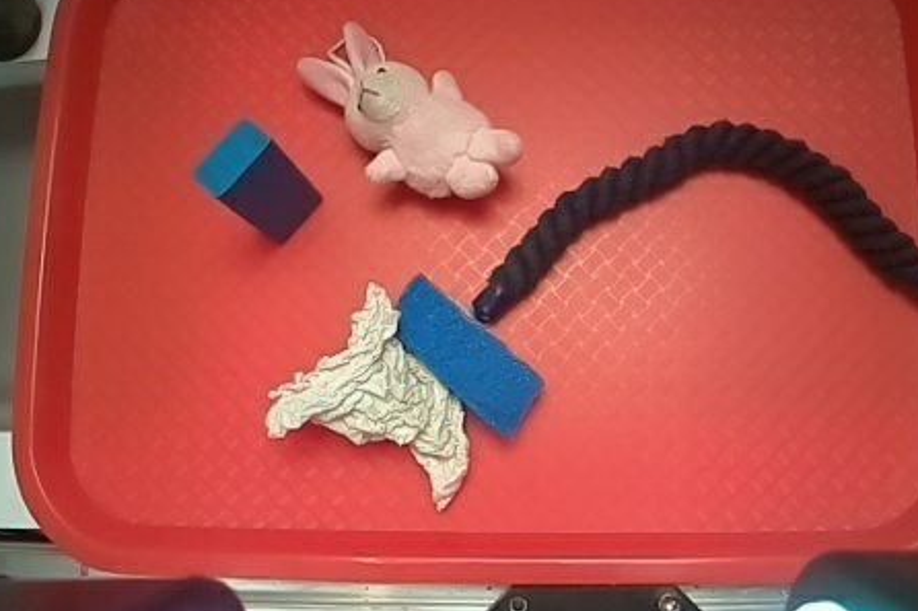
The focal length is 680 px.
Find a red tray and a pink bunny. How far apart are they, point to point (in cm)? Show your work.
Red tray: pixel (99, 468), depth ≈ 28.9 cm
Pink bunny: pixel (414, 128), depth ≈ 26.7 cm
Gap across the image ≈ 19.7 cm
Depth gap = 28.9 − 26.7 = 2.2 cm
Straight-line distance = √(gap across the image² + depth gap²) = √(19.7² + 2.2²) = 19.8 cm
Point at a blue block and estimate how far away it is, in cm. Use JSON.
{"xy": [258, 180], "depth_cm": 24.6}
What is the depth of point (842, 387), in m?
0.283
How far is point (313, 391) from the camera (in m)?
0.254
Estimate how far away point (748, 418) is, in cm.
28.3
